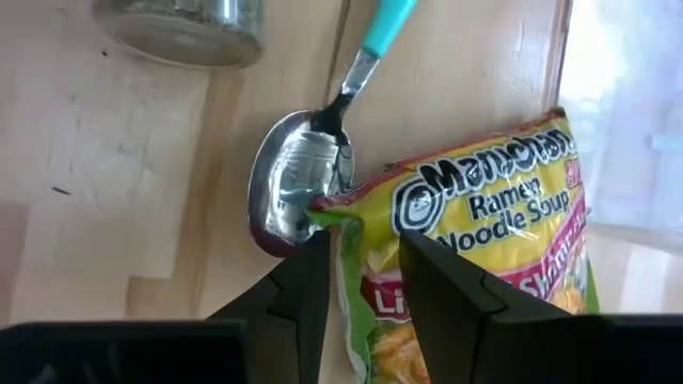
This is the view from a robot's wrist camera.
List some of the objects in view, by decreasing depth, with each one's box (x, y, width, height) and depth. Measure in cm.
clear plastic container: [560, 0, 123, 313]; 20.7 cm
ramen noodle packet: [309, 108, 285, 276]; 12.8 cm
metal spoon: [248, 0, 169, 257]; 12.2 cm
glass jar: [93, 0, 171, 67]; 9.0 cm

